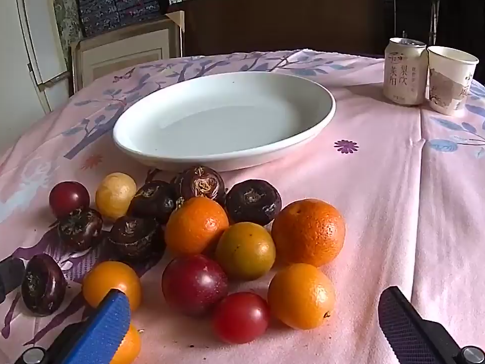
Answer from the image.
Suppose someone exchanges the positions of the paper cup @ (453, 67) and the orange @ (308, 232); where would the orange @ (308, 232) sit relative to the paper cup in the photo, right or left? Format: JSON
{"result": "right"}

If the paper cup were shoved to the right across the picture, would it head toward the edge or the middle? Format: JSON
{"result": "the edge"}

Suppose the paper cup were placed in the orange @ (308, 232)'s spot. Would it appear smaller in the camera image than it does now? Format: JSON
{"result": "no"}

